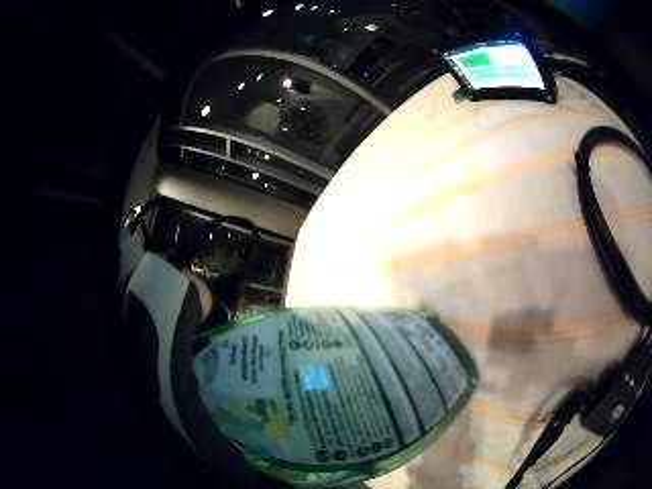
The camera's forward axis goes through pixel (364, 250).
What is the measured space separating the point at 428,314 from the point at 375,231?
14.3 centimetres

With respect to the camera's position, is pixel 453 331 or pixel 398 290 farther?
pixel 398 290

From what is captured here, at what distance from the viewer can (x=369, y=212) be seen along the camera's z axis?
0.855 ft

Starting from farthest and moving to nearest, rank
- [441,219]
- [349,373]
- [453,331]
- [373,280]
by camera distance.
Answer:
[373,280], [441,219], [453,331], [349,373]

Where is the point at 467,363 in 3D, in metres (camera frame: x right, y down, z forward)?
(0.069, 0.077, 0.074)

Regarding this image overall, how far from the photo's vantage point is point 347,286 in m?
0.254

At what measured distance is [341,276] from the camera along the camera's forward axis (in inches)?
11.10

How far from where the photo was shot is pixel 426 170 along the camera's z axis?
0.171 m

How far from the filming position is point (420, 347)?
74mm

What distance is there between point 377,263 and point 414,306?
0.263ft

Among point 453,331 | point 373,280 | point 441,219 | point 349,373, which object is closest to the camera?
point 349,373

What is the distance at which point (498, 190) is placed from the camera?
0.093m

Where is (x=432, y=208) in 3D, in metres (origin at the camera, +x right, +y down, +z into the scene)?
(0.071, -0.043, 0.150)

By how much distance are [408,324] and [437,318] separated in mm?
40

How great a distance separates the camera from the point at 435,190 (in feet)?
0.503

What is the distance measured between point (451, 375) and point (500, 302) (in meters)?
0.057

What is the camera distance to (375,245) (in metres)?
0.218

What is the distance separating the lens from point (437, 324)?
0.342ft

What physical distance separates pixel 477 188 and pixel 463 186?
16mm

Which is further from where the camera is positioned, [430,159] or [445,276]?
[430,159]

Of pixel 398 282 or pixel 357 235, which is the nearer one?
pixel 398 282

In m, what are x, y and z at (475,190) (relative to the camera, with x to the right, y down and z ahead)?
(0.098, -0.053, 0.112)

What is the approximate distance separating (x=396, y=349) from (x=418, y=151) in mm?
238
